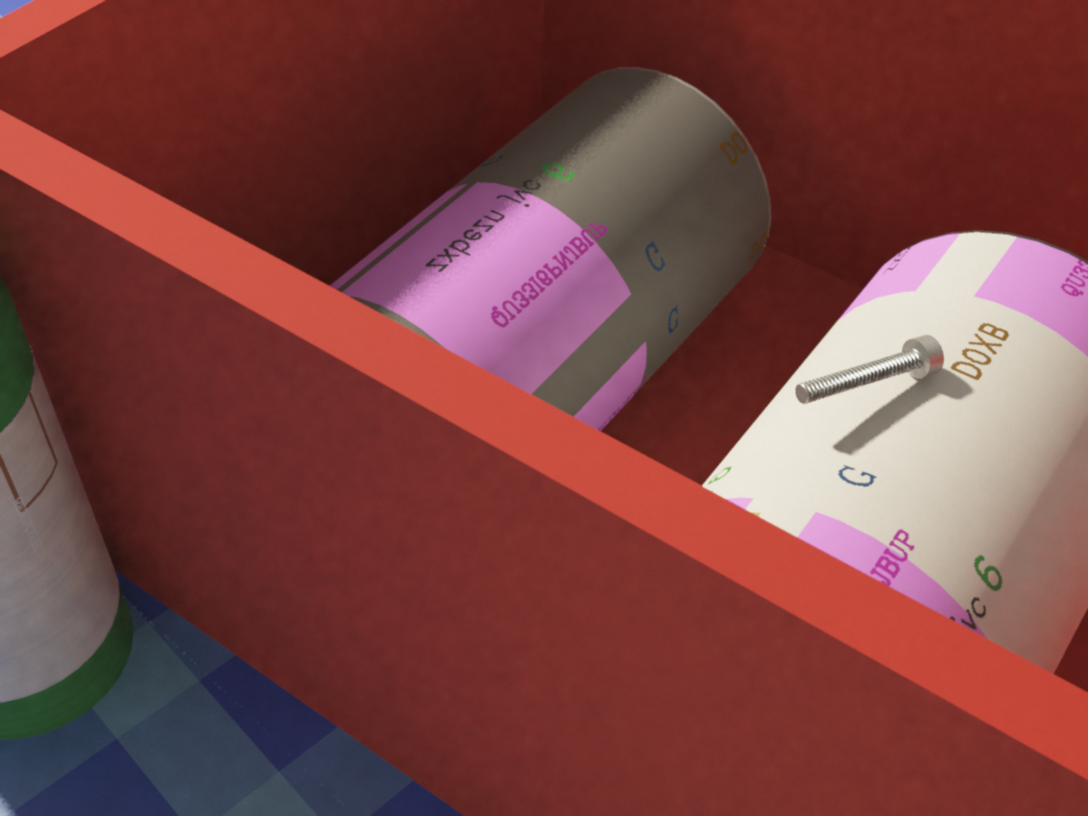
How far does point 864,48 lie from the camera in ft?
1.065

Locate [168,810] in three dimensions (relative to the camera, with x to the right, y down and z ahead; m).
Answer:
(-0.076, 0.081, 0.265)

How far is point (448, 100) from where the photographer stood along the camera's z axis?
1.178 feet

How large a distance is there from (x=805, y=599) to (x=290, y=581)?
0.118m

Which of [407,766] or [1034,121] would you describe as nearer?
[407,766]

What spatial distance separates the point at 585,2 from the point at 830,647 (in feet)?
0.840

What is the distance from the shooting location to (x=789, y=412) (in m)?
0.252

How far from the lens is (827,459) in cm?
23.3

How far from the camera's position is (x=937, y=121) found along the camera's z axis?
32.5cm

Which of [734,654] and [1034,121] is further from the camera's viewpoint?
[1034,121]

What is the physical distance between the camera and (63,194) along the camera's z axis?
208 millimetres

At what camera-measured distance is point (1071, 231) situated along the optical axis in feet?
1.054

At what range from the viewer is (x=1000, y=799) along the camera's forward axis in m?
0.155

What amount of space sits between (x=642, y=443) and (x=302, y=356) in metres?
0.153

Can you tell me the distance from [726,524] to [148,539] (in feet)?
0.511

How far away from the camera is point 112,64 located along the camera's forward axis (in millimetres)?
256

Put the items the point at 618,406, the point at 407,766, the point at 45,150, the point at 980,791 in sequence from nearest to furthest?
the point at 980,791, the point at 45,150, the point at 407,766, the point at 618,406

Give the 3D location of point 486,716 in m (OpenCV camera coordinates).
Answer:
(-0.010, 0.054, 0.229)

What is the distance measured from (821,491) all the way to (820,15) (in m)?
0.151

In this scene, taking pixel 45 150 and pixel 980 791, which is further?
pixel 45 150

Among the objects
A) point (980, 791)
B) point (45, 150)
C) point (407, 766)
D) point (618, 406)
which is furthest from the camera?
point (618, 406)

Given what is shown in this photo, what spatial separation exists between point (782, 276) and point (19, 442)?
22.0 centimetres

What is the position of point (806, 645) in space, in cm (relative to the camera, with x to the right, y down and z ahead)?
(3.2, 2.9, 15.9)
